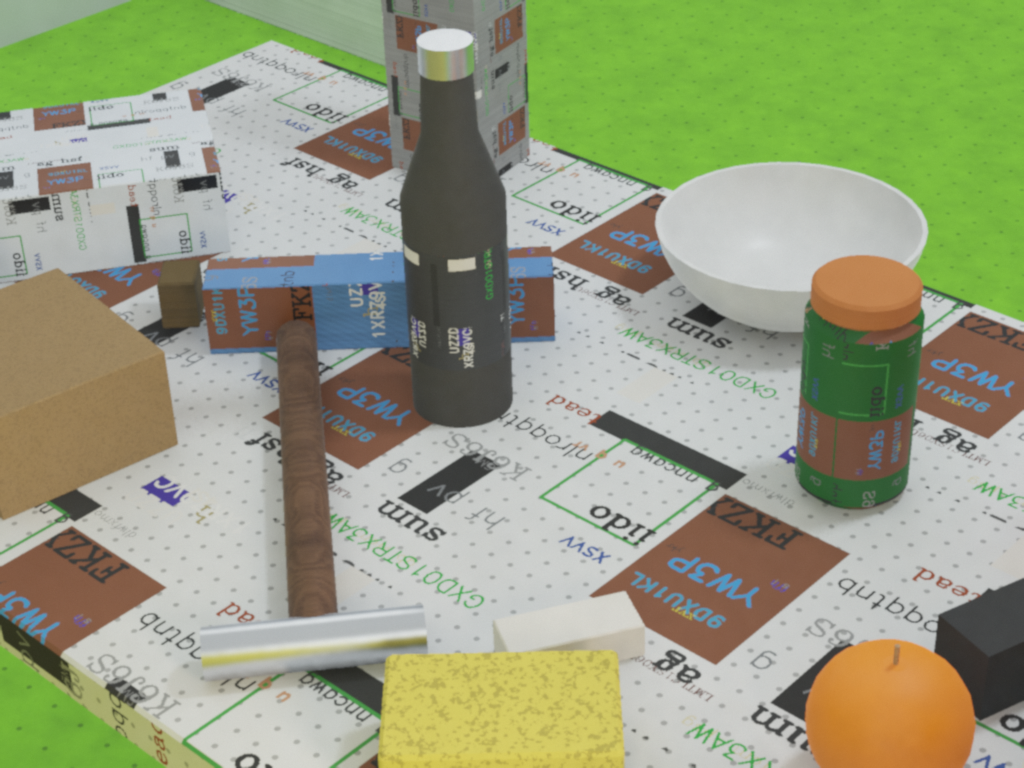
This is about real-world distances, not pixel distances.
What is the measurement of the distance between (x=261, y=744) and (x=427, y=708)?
94 mm

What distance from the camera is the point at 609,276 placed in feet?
4.198

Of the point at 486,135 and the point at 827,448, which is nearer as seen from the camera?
the point at 827,448

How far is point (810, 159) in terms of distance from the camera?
10.738 feet

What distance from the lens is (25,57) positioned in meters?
3.731

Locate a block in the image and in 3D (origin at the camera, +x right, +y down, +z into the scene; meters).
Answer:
(181, 294), at (-0.209, -0.057, 1.225)

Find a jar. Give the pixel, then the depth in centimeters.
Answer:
(859, 381), 100.6 centimeters

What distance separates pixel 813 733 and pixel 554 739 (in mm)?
115

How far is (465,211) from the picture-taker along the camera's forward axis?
1060 millimetres

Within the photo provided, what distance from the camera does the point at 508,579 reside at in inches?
40.03

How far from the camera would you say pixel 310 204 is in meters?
1.377

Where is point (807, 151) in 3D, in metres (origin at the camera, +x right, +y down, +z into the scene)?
(0.504, -0.396, 3.298)

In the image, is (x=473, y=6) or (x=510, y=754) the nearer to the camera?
(x=510, y=754)

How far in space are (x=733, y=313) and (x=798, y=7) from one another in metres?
2.771

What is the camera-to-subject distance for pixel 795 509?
41.75 inches

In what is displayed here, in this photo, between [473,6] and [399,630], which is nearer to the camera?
[399,630]

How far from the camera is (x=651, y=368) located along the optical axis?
1.184 metres

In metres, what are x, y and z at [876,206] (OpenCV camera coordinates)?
(0.238, -0.116, 1.262)

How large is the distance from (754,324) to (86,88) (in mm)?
2638
